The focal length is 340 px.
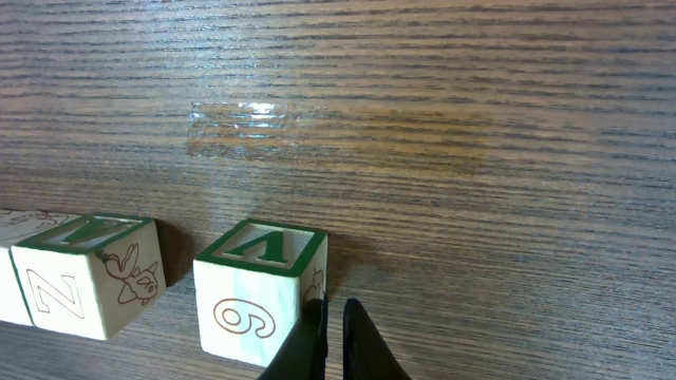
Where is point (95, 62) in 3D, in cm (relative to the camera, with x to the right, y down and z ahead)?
(-7.9, -4.1, 11.1)

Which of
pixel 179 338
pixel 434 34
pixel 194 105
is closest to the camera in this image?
pixel 434 34

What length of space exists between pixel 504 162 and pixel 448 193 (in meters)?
0.017

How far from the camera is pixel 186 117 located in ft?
0.358

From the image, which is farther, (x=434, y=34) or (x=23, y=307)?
(x=23, y=307)

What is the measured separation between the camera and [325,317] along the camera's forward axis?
91 mm

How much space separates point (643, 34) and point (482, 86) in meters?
0.035

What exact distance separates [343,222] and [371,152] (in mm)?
24

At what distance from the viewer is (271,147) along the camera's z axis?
0.346ft

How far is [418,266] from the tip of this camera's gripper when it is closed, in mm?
30

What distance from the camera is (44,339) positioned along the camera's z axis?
15.9 cm

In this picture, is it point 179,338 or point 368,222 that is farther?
point 179,338

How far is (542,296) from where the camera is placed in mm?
100

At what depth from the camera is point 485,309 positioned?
0.346 ft

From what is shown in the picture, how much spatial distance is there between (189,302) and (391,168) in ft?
0.306

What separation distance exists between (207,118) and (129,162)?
36 mm

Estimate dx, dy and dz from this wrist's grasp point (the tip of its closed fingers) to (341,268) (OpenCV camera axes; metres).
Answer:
(0.002, -0.009, 0.017)

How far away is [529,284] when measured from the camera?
100 millimetres

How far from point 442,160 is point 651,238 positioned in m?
0.058

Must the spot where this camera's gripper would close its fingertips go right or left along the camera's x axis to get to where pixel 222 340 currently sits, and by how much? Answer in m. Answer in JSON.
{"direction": "left", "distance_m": 0.032}

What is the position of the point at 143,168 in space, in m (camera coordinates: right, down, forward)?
(-0.067, -0.007, 0.119)

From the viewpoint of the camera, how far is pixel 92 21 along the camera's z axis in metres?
0.108

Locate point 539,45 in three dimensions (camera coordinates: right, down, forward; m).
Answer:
(0.050, -0.035, 0.083)

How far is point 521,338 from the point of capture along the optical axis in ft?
0.346

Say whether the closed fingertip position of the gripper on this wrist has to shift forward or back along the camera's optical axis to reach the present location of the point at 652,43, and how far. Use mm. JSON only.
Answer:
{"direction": "back", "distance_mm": 17}

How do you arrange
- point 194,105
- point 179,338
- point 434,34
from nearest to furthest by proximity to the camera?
point 434,34 < point 194,105 < point 179,338
